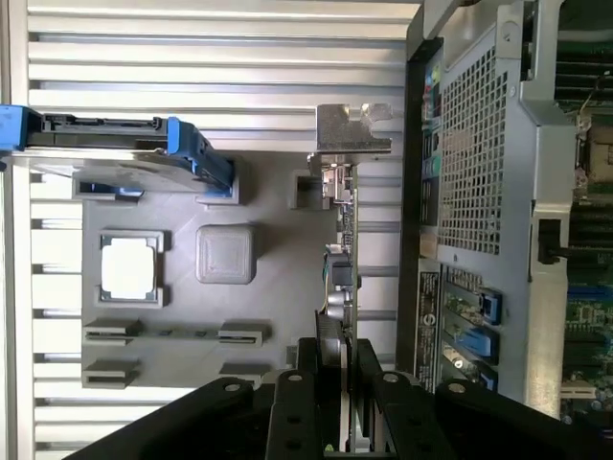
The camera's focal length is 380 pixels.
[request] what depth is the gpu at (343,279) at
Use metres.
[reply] Around 0.143m
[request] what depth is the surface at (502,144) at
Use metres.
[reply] Around 0.187m
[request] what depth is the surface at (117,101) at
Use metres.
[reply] Around 0.326m
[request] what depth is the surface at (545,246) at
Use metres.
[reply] Around 0.162m
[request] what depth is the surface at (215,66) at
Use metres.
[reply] Around 0.326m
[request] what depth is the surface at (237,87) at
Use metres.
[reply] Around 0.327m
